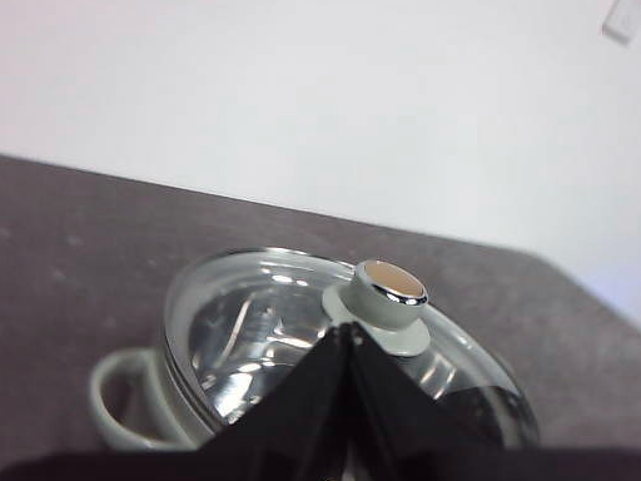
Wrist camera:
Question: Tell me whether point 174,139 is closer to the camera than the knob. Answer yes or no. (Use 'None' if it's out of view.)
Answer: no

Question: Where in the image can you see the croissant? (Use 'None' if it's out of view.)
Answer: None

